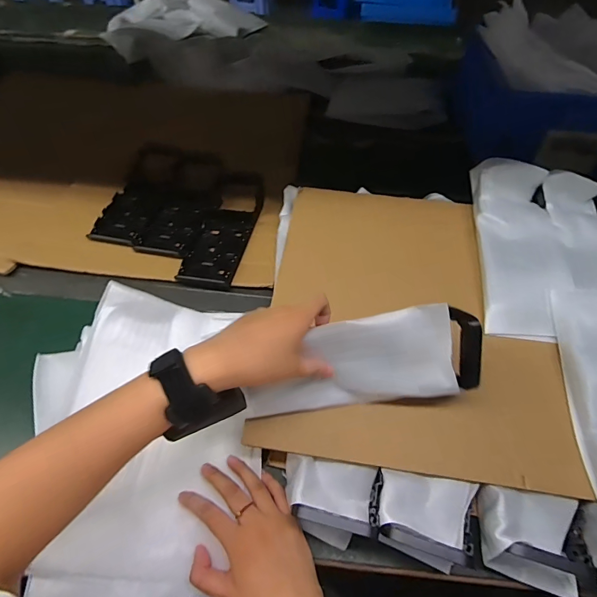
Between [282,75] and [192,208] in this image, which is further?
[282,75]

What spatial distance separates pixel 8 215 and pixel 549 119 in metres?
0.89

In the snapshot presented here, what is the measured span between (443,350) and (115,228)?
50.0cm

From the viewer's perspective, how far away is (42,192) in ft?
2.04

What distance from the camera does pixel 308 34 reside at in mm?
1158

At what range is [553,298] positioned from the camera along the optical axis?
443 mm

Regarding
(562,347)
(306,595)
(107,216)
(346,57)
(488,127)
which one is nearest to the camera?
(306,595)

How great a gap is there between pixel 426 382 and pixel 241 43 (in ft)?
3.12

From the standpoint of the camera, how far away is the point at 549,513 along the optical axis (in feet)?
1.17

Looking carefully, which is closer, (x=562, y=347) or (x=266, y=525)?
(x=266, y=525)

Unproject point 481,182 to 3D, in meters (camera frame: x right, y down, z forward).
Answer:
(0.256, -0.161, 0.535)

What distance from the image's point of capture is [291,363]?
0.33 m

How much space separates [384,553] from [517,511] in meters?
0.13

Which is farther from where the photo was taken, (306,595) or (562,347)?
(562,347)

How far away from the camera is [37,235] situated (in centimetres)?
57.1

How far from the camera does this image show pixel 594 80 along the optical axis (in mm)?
567

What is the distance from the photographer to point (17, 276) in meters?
0.55

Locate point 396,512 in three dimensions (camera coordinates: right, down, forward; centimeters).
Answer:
(8.5, 18.6, 33.3)

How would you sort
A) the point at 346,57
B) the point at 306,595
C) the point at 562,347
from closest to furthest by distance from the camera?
the point at 306,595, the point at 562,347, the point at 346,57

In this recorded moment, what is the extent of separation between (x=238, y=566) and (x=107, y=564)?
12.0cm

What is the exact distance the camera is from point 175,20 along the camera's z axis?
3.366 ft

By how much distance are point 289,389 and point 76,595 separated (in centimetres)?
25.0

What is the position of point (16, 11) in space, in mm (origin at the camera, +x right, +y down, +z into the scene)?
(-923, -937, 1253)
